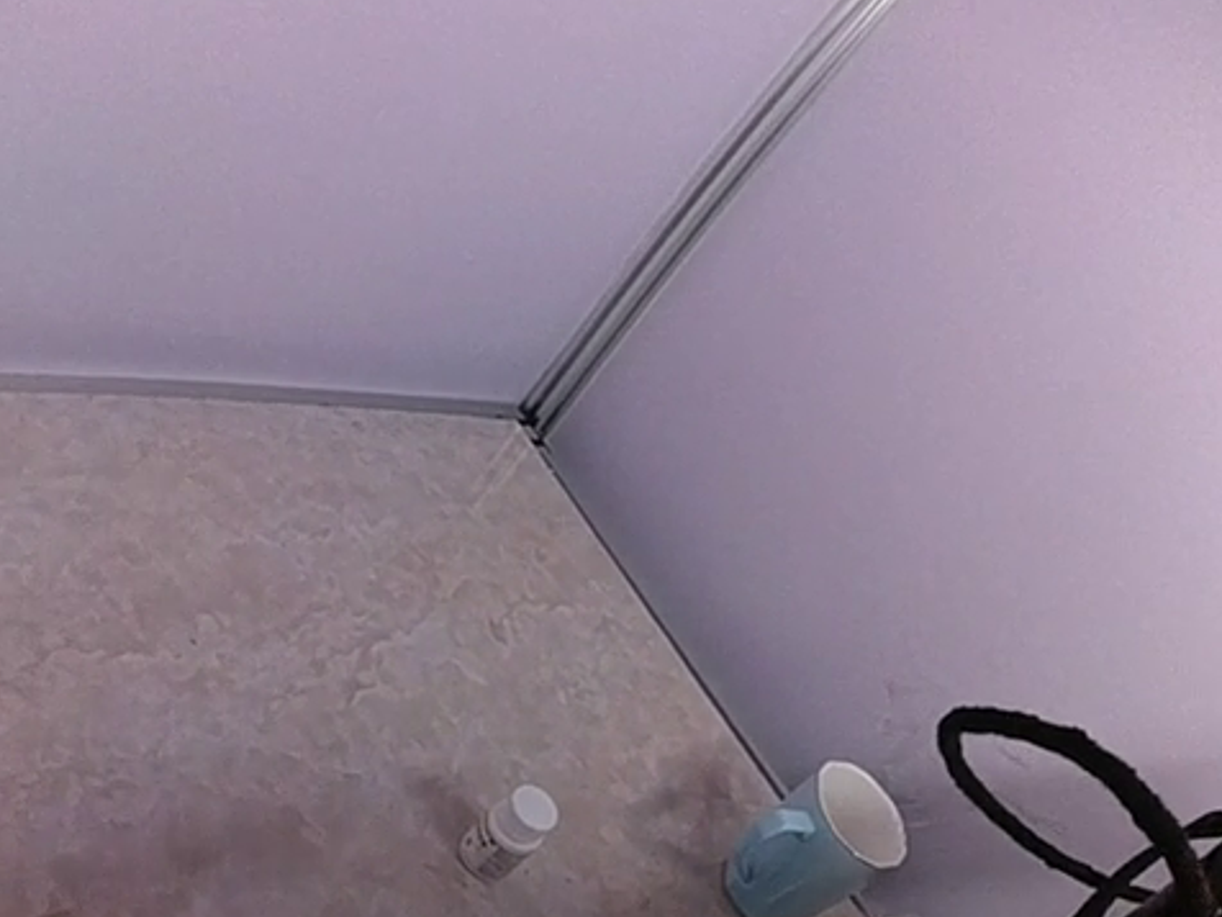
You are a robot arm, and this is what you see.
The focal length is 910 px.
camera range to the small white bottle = 46.5 centimetres
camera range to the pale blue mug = 53.0 centimetres
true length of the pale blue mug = 12.7 centimetres
